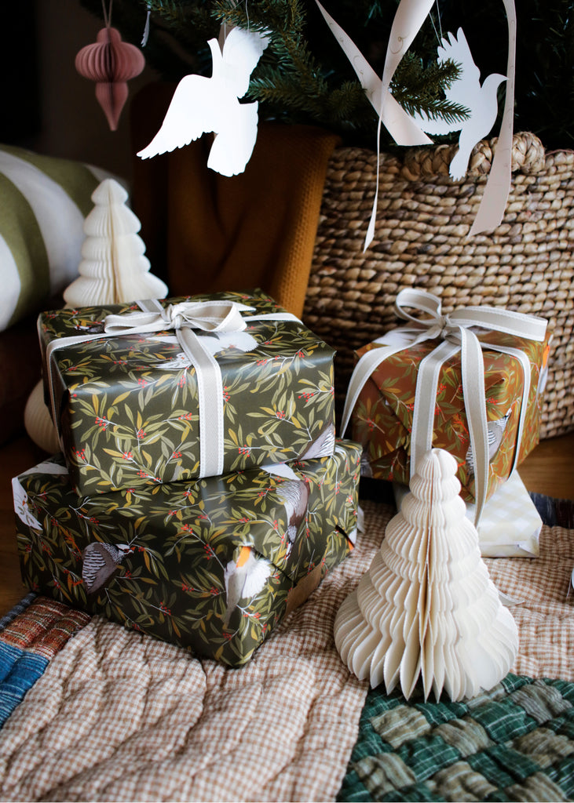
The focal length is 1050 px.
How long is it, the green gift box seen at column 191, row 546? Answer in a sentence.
The longest measurement of the green gift box seen at column 191, row 546 is around 29.7 cm.
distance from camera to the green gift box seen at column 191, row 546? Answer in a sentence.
From the lens, the green gift box seen at column 191, row 546 is about 88.9 cm away.
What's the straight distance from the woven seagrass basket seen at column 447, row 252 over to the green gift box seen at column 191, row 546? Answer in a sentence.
Going straight from the woven seagrass basket seen at column 447, row 252 to the green gift box seen at column 191, row 546 covers 46.1 cm.
